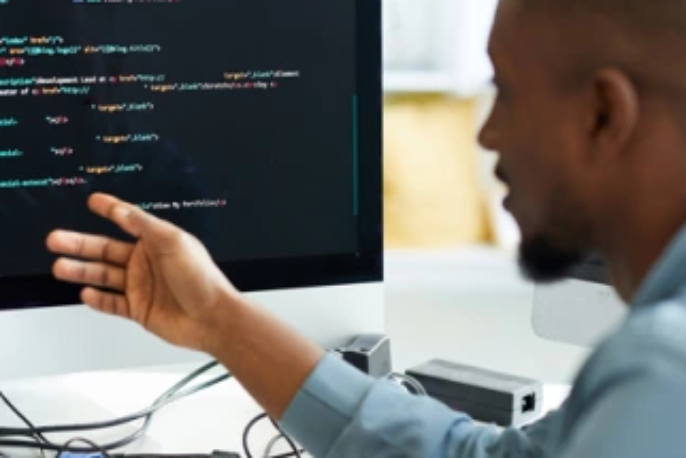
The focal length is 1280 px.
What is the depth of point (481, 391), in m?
1.30
